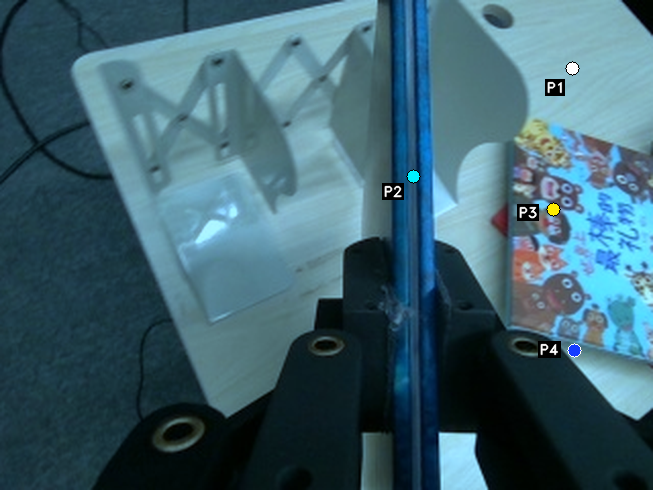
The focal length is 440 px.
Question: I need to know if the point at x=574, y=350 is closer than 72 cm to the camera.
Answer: yes

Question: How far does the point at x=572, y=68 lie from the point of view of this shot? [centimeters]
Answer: 61.2 cm

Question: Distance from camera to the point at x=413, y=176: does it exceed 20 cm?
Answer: no

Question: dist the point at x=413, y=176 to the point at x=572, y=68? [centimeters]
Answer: 66.7 cm

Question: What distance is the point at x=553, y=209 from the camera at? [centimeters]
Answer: 46.3 cm

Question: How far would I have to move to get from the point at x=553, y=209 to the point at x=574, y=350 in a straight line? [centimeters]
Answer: 15.0 cm

